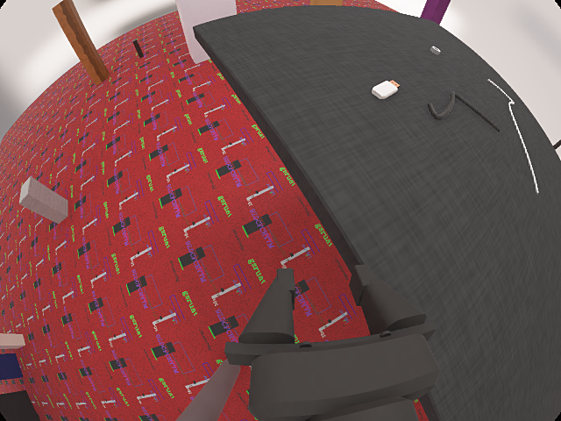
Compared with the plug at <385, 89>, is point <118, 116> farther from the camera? yes
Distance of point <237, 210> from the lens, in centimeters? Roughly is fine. 104 centimeters
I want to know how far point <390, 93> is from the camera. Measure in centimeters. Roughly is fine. 19 centimeters
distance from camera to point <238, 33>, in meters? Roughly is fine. 0.25 meters
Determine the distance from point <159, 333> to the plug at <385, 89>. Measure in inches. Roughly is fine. 47 inches
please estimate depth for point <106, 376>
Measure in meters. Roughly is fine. 0.66 meters
